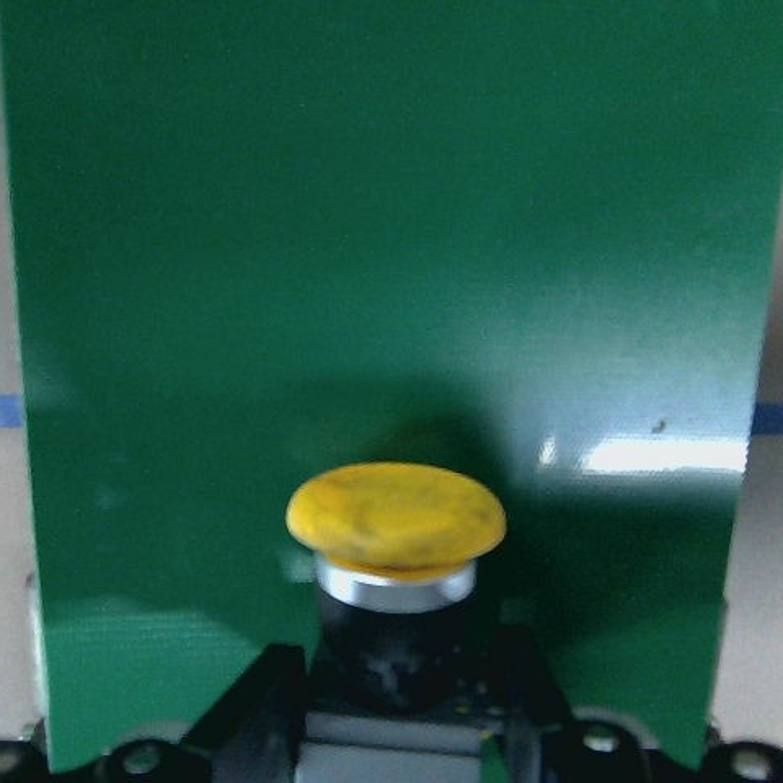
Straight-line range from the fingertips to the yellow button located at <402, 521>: 0.044 m.
